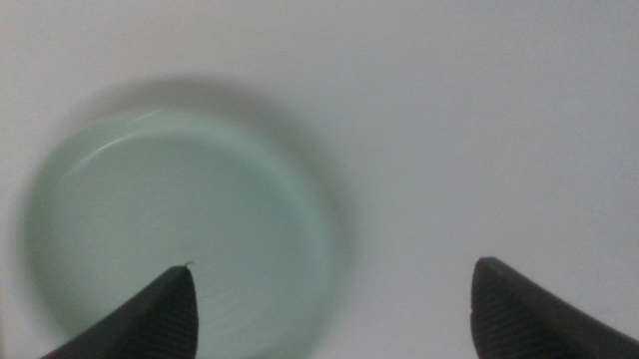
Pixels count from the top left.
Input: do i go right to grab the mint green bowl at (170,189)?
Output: nope
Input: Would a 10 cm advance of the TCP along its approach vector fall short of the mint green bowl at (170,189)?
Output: yep
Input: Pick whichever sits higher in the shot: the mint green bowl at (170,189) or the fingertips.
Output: the mint green bowl at (170,189)
